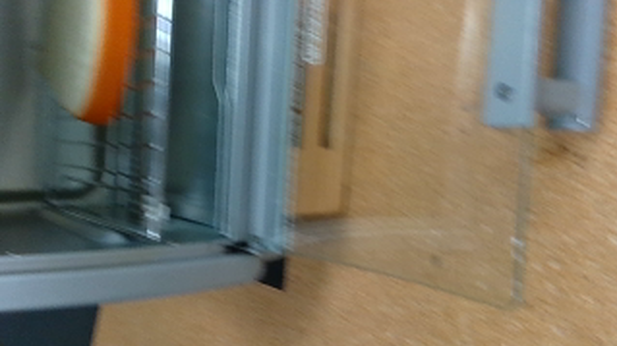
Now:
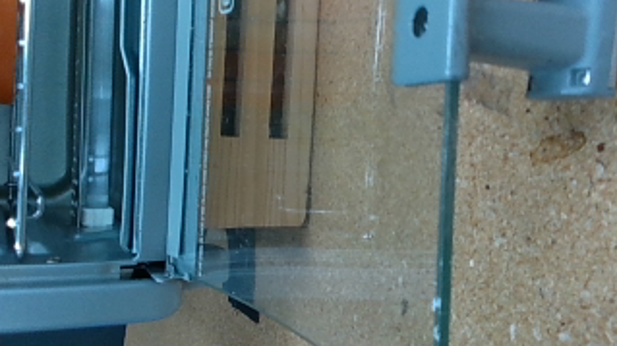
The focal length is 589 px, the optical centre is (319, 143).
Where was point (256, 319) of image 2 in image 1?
[281, 287]
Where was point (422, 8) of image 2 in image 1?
[502, 84]
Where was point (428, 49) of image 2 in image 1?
[508, 107]
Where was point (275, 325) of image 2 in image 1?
[305, 288]
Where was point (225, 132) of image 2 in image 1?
[298, 145]
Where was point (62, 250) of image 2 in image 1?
[168, 236]
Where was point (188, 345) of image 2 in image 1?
[193, 320]
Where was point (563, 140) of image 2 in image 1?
[552, 150]
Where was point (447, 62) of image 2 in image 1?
[522, 115]
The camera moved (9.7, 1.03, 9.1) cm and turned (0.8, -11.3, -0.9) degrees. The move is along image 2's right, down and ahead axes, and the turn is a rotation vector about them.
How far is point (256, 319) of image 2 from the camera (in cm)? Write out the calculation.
Match in image 1: (281, 287)
Lens distortion: small
Corrected for the turn = (281, 287) rotated by (-0.8, 11.3, 0.9) degrees = (395, 297)
Parallax in x = 395 - 256 = 139 px
Pixels from centre = 395 - 319 = 76 px
Depth = (focal length · move right - pixels from centre · move ahead) / parallax = (589 · 9.7 - 76 · 9.1) / 139 = (5713.3 - 691.6) / 139 = 5021.7 / 139 = 36.1 cm
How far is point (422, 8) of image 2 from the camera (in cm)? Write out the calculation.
Match in image 1: (502, 84)
Lens distortion: small
Corrected for the turn = (502, 84) rotated by (-0.8, 11.3, 0.9) degrees = (640, 92)
Parallax in x = 640 - 422 = 218 px
Pixels from centre = 640 - 319 = 321 px
Depth = (focal length · move right - pixels from centre · move ahead) / parallax = (589 · 9.7 - 321 · 9.1) / 218 = (5713.3 - 2921.1) / 218 = 2792.2 / 218 = 12.8 cm
